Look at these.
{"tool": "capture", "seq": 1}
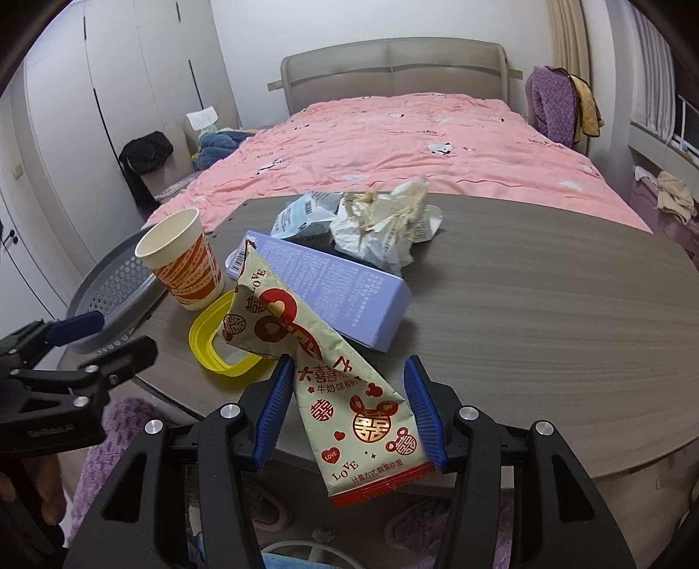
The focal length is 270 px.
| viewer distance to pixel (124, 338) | 21 cm |
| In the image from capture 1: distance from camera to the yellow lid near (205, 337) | 19 cm |
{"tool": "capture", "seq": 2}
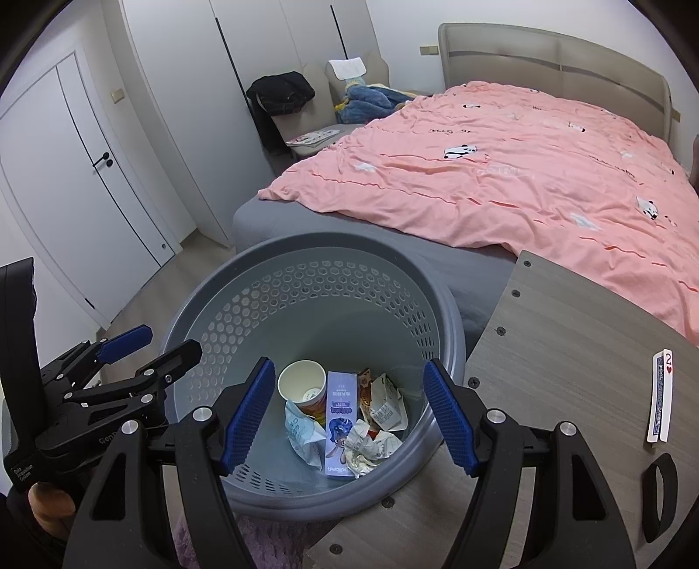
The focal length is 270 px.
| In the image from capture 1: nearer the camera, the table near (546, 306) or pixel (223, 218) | the table near (546, 306) |
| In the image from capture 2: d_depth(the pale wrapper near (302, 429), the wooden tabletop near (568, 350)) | 16 cm |
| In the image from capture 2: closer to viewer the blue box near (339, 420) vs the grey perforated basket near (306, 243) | the grey perforated basket |
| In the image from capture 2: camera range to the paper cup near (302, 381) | 37 cm |
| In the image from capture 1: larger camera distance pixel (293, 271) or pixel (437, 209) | pixel (437, 209) |
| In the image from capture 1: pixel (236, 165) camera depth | 102 cm |
